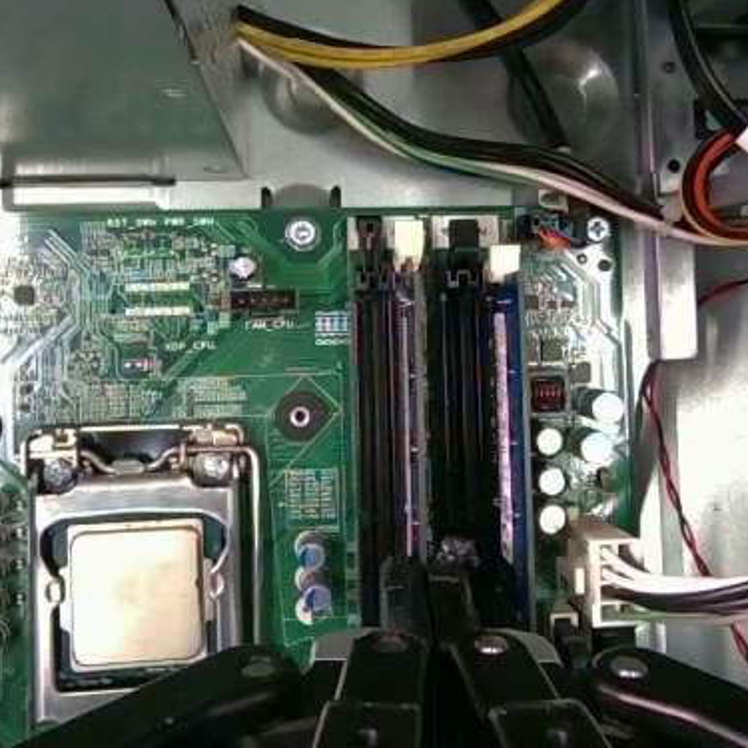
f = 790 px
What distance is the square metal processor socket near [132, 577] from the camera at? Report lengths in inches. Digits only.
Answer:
6.9
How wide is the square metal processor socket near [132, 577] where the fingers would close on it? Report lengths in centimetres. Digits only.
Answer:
3.1
